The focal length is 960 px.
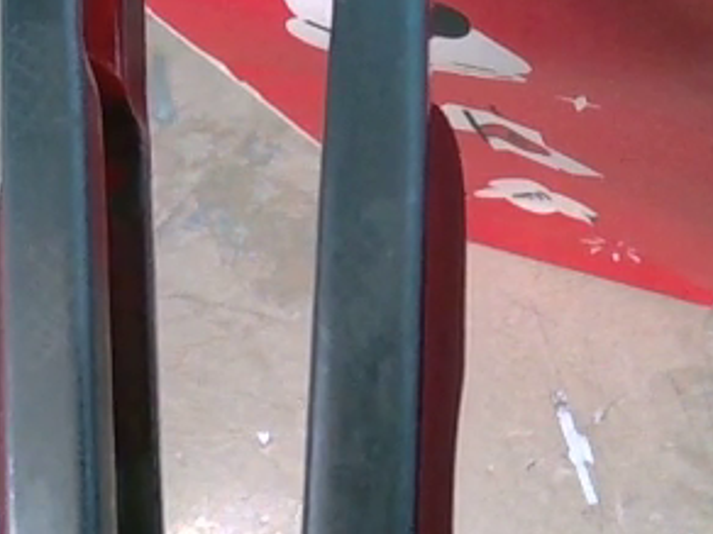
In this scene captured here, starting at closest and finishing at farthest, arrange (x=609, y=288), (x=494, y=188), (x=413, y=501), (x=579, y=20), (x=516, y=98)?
(x=413, y=501), (x=579, y=20), (x=516, y=98), (x=494, y=188), (x=609, y=288)

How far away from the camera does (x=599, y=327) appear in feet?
1.090

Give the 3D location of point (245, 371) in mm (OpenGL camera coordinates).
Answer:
(-43, -40, -364)

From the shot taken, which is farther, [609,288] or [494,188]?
[609,288]

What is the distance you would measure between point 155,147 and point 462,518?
187 millimetres

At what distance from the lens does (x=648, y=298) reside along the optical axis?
1.080ft

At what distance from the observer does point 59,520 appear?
66mm

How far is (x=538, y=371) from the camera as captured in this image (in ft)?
1.101

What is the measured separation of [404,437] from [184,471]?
315mm

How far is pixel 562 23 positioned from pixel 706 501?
225mm

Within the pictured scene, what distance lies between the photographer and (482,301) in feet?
1.128

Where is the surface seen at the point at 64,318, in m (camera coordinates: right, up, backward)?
(-0.022, -0.004, -0.069)

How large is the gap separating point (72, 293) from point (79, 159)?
10 millimetres

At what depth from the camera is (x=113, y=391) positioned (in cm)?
7.0

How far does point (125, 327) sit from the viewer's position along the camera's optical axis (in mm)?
78

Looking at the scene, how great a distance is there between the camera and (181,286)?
0.376m

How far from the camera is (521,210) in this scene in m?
0.282

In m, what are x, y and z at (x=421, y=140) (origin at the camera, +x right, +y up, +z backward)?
(0.004, 0.009, -0.069)

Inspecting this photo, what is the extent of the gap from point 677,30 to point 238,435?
0.265 m

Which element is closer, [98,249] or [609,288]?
[98,249]

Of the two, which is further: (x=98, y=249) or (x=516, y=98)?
(x=516, y=98)

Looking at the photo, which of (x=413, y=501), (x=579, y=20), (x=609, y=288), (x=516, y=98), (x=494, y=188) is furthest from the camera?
(x=609, y=288)

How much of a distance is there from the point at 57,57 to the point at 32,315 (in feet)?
0.067
